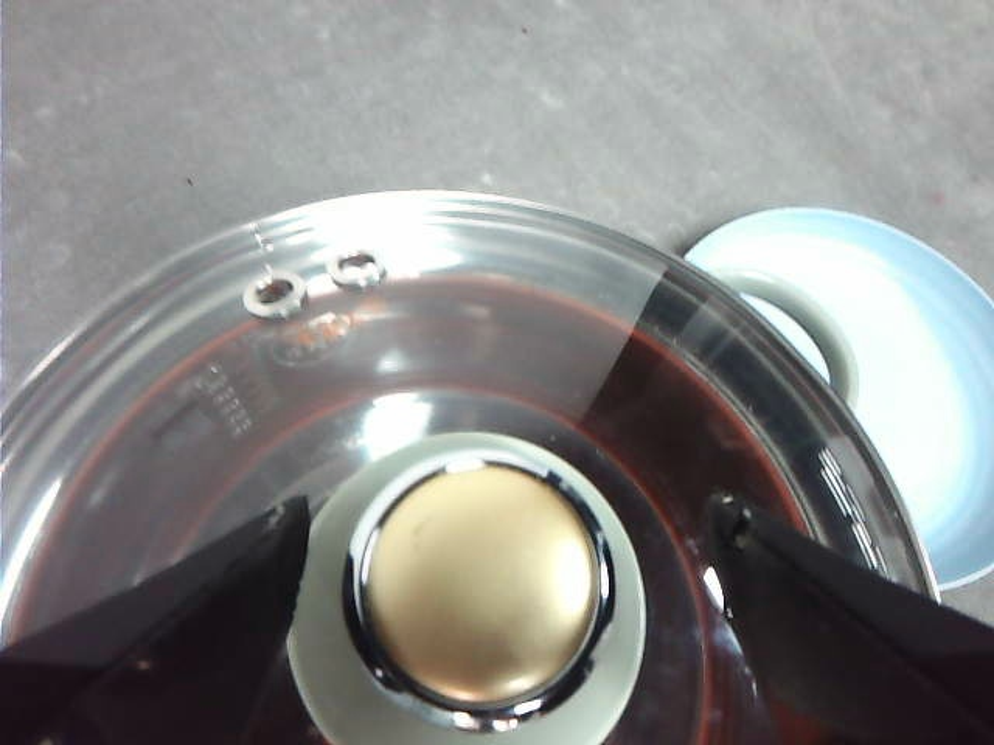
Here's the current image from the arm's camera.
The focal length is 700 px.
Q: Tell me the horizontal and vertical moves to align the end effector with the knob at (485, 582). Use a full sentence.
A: Along its own axes, the gripper should go toward the knob at (485, 582) by 4 millimeters left and 2 millimeters down.
